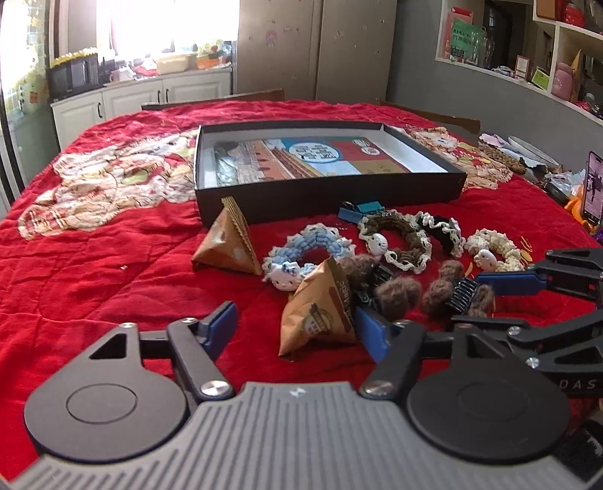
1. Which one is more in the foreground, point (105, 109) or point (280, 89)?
point (280, 89)
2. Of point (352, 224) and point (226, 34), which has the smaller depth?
point (352, 224)
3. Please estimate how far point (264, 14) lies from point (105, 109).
1.205 meters
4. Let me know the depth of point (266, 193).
0.243 meters
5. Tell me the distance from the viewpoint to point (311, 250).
0.227 meters
